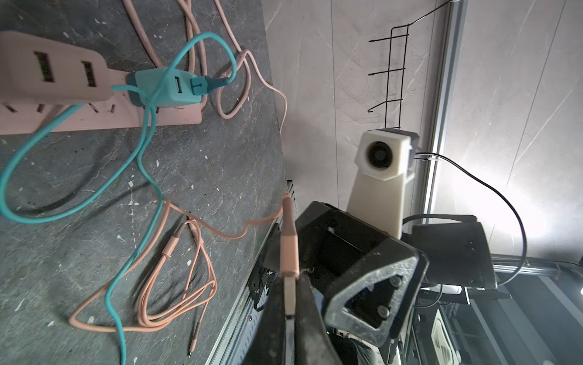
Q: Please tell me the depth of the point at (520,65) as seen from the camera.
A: 50.6 centimeters.
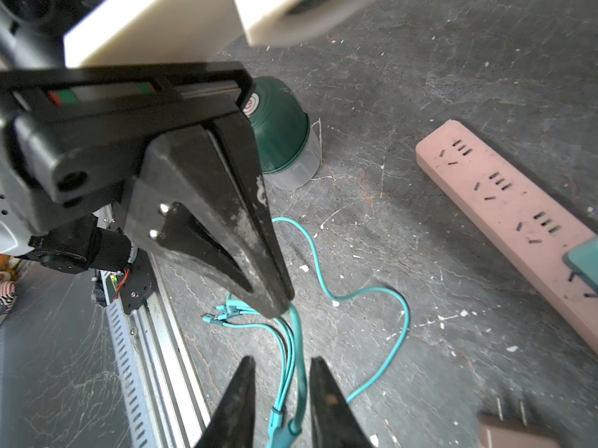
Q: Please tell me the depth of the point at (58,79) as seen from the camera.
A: 7.3 centimeters.
